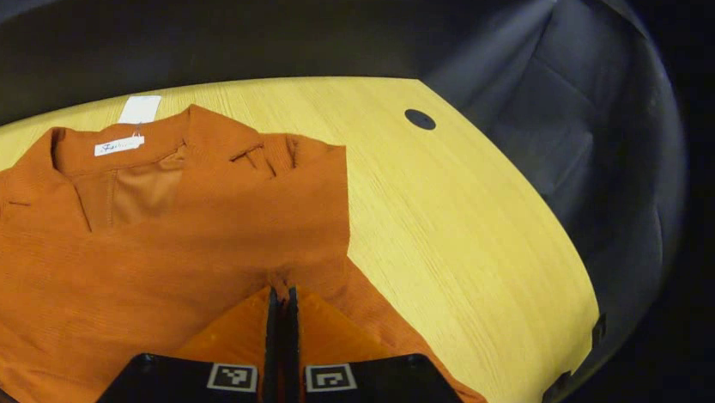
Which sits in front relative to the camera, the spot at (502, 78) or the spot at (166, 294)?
The spot at (166, 294)
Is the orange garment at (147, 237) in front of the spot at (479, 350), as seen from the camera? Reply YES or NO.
YES
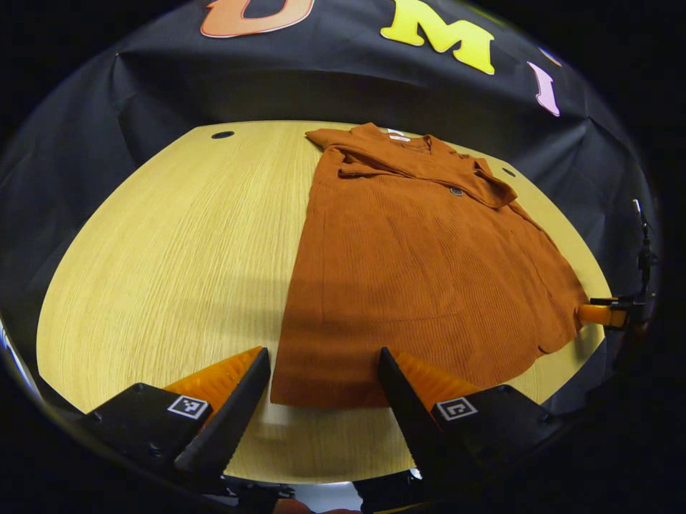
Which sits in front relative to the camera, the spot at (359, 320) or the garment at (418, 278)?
The spot at (359, 320)
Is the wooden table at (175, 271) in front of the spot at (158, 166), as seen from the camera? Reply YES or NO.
YES
